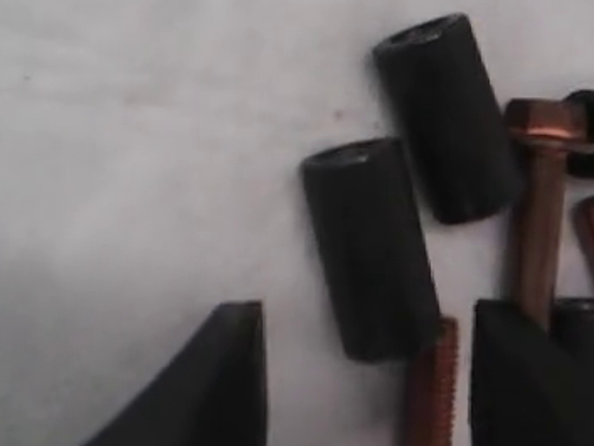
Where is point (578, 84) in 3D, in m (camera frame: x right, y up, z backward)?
(0.059, 0.029, -0.170)

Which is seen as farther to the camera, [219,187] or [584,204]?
[584,204]

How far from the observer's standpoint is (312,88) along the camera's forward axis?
142 millimetres

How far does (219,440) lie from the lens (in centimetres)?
9.2

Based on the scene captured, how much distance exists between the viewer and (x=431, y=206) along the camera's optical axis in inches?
5.94

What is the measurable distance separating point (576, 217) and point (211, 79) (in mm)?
83

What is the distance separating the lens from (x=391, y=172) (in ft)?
0.440

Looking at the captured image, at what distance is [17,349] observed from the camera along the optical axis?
0.125 m

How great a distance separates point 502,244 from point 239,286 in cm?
5.6

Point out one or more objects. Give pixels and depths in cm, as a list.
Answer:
- sleeve [369, 246]: 13.3 cm

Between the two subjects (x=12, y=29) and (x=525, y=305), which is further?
(x=525, y=305)

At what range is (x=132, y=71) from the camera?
12.8 cm

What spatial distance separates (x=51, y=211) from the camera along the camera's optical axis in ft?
0.411

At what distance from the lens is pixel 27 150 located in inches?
4.84

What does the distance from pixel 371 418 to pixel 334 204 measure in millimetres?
45

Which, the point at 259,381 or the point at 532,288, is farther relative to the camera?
the point at 532,288

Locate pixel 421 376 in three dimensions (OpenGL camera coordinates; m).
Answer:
(0.022, -0.027, -0.148)

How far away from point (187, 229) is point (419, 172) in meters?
0.042
